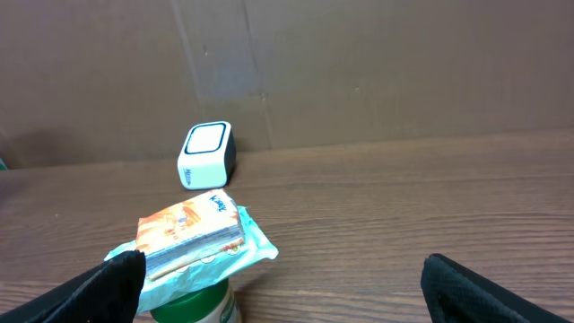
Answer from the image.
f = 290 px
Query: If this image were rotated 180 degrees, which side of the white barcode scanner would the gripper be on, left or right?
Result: left
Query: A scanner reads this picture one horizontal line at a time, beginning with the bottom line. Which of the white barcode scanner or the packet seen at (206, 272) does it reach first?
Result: the packet
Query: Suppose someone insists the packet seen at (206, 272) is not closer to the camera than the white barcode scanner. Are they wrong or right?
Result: wrong
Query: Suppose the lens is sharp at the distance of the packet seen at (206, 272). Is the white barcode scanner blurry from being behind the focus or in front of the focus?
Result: behind the focus
